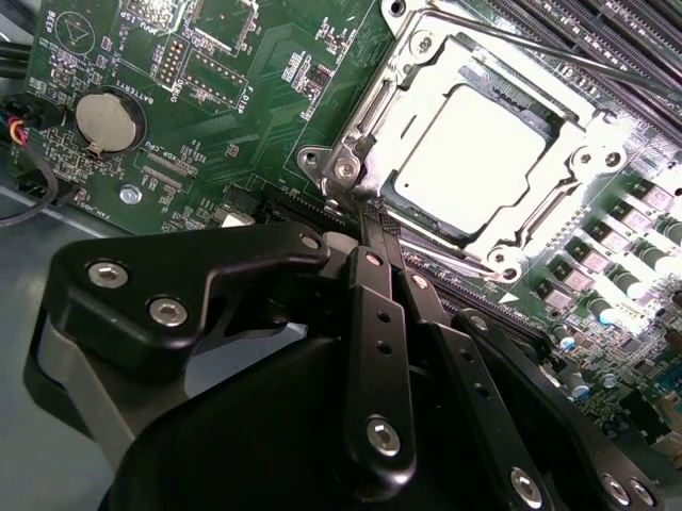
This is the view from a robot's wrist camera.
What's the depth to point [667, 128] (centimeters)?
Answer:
14
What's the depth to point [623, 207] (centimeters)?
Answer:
16
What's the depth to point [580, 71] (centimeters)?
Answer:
14
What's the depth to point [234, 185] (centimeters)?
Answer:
16
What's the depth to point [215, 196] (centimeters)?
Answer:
16
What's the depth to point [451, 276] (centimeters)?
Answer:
18
